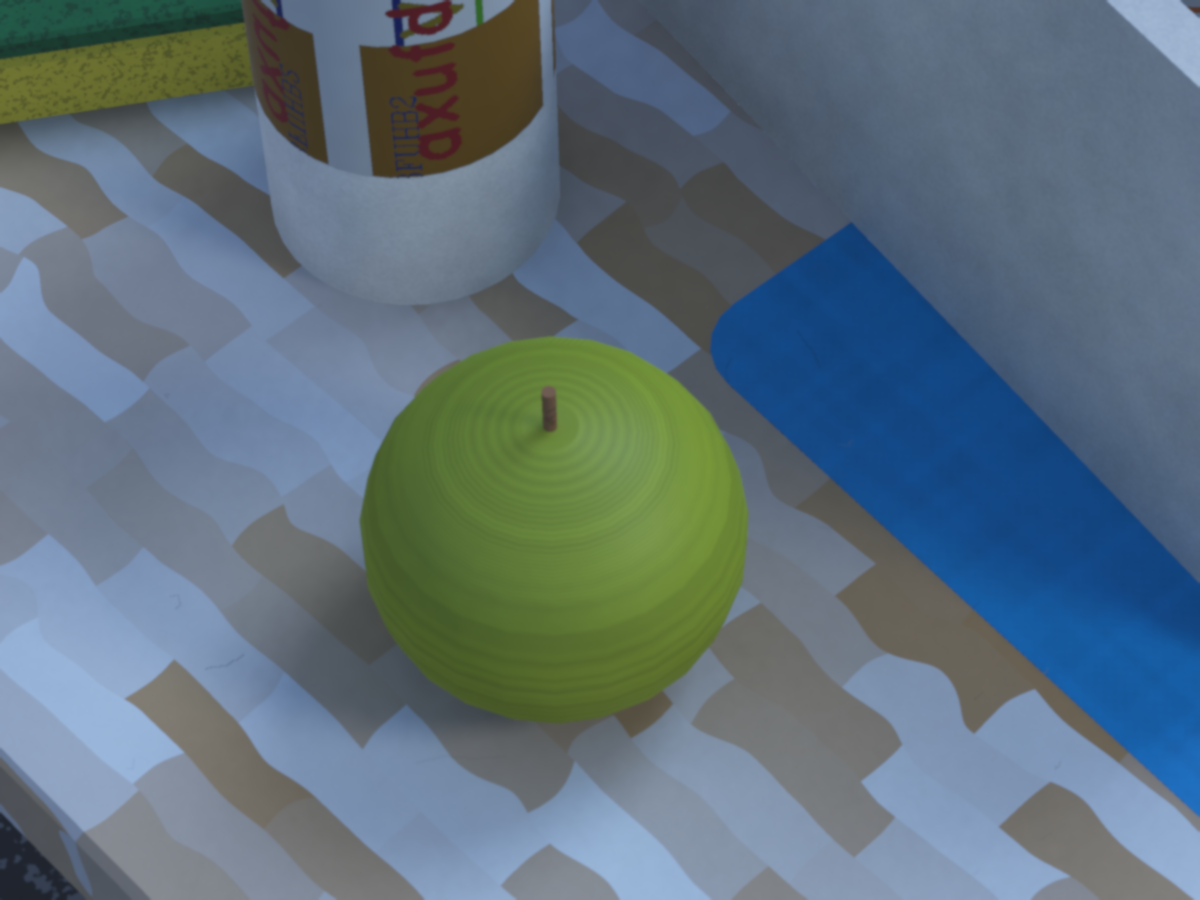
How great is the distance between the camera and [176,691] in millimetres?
633

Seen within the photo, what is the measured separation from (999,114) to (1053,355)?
0.054 meters

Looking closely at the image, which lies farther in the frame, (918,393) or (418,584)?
(918,393)

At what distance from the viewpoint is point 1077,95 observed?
593 millimetres

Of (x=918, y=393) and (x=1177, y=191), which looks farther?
(x=918, y=393)

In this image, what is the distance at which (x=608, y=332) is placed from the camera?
0.681 metres

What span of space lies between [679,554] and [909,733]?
0.222ft

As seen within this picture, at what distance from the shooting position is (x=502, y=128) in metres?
0.652

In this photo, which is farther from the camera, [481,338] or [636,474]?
[481,338]

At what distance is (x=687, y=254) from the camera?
2.270 ft

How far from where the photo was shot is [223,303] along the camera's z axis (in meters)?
0.686

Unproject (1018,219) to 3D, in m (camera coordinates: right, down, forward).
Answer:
(0.078, -0.043, 0.634)

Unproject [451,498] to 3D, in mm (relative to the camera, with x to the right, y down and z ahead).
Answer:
(-26, 8, 586)

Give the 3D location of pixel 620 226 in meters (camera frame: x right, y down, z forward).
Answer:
(0.004, -0.046, 0.696)

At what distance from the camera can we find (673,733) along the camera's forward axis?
0.627 m

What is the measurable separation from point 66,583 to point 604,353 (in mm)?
119

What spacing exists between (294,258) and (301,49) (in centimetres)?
7.3

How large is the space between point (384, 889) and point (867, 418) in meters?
0.138

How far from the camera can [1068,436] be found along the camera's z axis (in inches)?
26.00

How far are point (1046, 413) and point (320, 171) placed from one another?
0.490 ft

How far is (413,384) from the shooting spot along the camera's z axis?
0.674 meters
